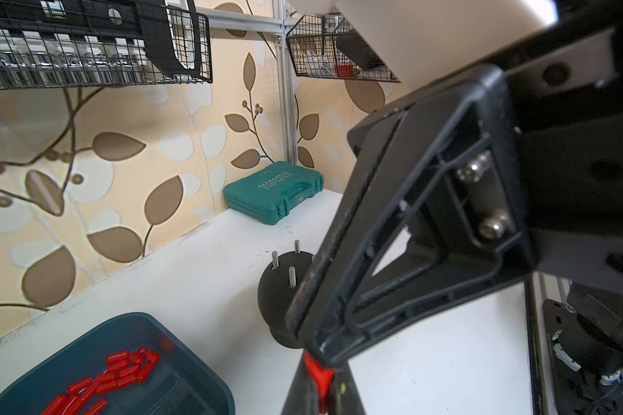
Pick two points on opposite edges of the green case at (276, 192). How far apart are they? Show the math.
Actual span: about 26.2 cm
Edges: (237, 210), (319, 173)
Span in the image = sqrt((319 - 237)^2 + (210 - 173)^2) = 90 px
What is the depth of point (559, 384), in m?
0.325
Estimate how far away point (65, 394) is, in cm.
30.5
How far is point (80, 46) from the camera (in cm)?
27.8
